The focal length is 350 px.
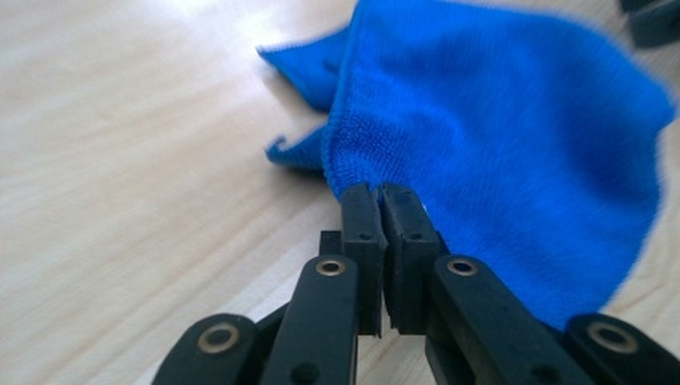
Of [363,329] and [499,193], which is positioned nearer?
[363,329]

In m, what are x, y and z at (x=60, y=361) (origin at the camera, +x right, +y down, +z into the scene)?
(-0.097, 0.059, 0.119)

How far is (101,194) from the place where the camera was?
0.156m

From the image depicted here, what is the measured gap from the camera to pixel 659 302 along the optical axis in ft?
0.446

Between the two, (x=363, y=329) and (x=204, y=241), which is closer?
(x=363, y=329)

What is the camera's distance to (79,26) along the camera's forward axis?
0.736ft

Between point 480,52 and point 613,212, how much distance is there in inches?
3.49

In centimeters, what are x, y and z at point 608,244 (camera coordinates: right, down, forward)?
(9.6, 1.9, 12.2)

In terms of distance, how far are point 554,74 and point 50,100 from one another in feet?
0.839

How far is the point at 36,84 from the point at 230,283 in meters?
0.170

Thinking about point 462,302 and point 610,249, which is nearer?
point 462,302

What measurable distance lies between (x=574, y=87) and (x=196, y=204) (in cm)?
17.5

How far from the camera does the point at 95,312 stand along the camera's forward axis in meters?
0.128

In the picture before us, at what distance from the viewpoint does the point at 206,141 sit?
17.4 centimetres

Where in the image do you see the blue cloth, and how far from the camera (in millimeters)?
[496, 121], 158 millimeters

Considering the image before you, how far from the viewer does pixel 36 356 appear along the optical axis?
120 mm

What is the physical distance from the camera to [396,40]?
0.171 m

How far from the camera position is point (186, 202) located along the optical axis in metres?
0.155
